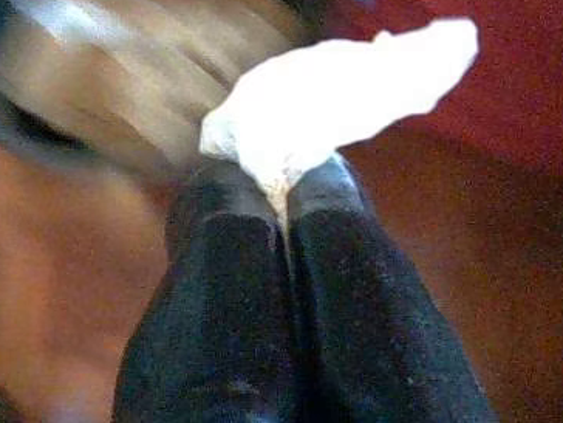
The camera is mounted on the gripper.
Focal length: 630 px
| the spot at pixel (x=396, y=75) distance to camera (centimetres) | 9.9 |
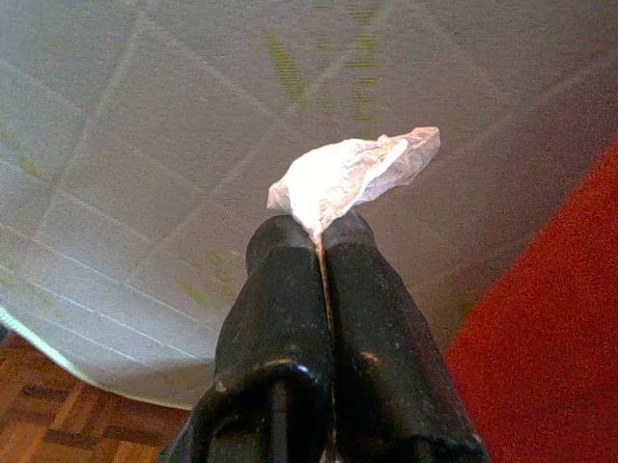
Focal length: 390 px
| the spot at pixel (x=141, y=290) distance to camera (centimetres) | 43.6 |
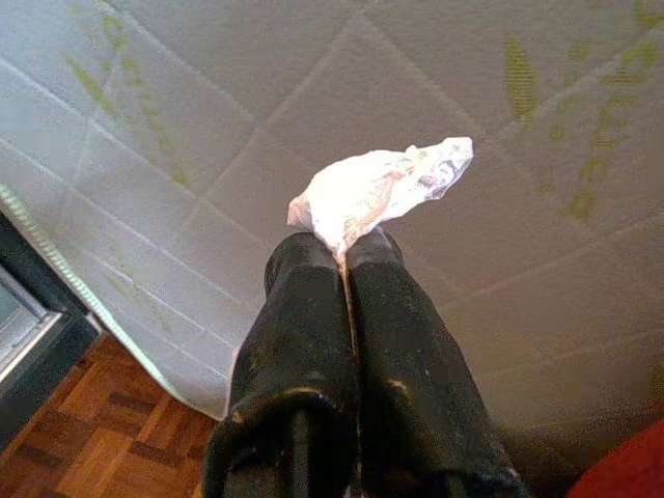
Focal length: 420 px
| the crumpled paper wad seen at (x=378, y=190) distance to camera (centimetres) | 9.2 |
